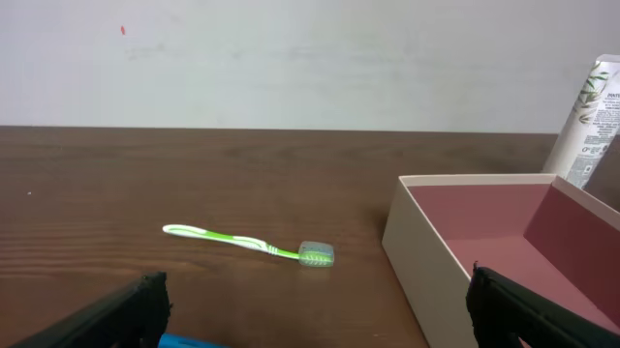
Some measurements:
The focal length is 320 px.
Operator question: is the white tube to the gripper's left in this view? no
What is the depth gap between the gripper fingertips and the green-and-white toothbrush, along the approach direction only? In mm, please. 179
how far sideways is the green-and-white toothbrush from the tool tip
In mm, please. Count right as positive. 4
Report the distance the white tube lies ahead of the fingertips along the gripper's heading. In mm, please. 279
